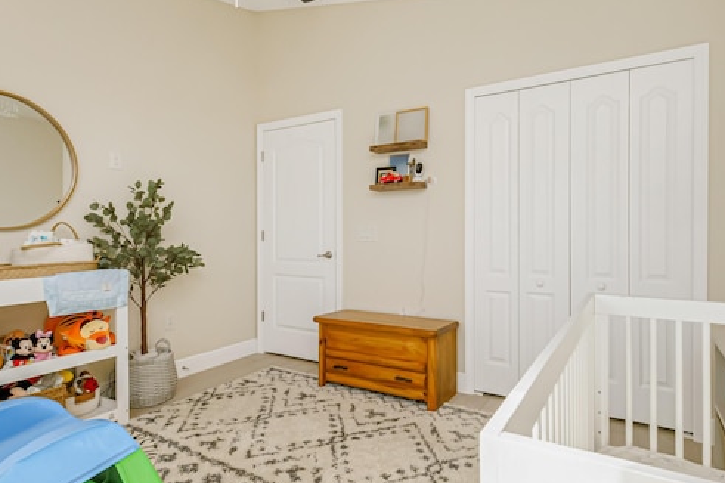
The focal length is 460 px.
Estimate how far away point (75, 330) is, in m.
2.577
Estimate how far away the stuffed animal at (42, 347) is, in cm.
243.2
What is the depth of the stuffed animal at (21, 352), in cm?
235.9
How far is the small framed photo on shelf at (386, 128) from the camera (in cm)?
342.6
